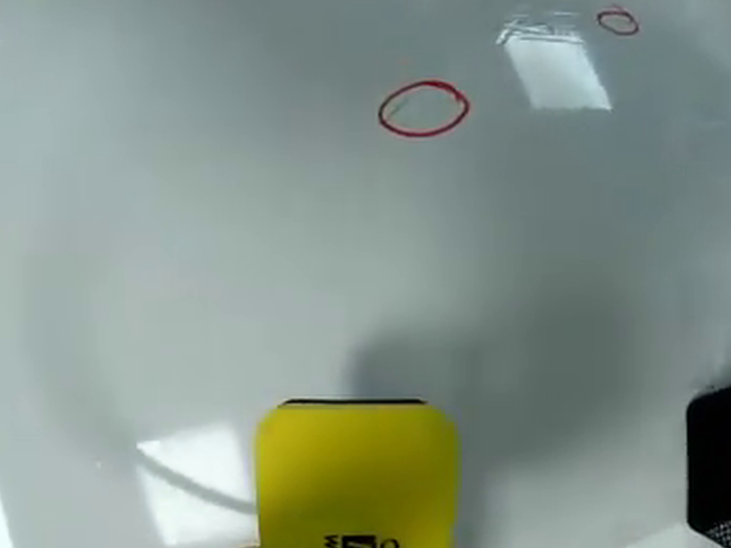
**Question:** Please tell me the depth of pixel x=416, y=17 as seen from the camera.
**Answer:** 20.0 centimetres

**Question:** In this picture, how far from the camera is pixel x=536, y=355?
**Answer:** 16.9 centimetres

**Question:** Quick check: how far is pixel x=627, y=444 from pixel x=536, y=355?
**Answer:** 6.2 centimetres

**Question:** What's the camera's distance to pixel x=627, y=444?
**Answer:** 16.2 centimetres

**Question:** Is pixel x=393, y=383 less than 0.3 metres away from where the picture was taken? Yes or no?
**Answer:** yes

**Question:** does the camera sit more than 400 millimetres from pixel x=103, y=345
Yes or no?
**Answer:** no

